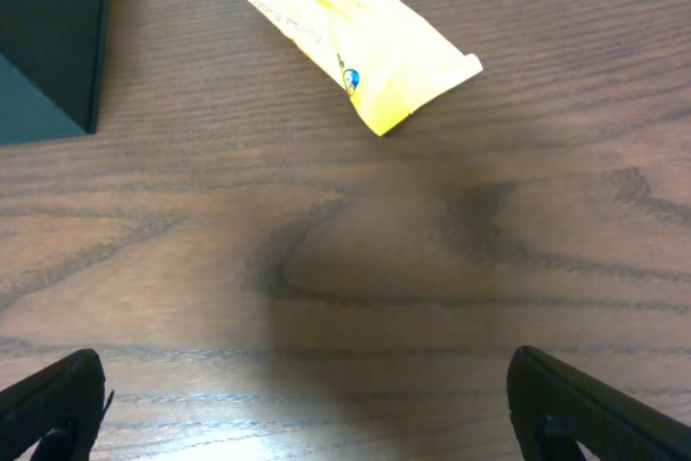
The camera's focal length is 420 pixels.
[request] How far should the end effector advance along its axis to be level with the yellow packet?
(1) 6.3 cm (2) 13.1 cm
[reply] 2
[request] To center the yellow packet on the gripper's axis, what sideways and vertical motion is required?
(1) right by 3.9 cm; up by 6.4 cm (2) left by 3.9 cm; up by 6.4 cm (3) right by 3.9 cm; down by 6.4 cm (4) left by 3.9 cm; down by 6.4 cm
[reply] 1
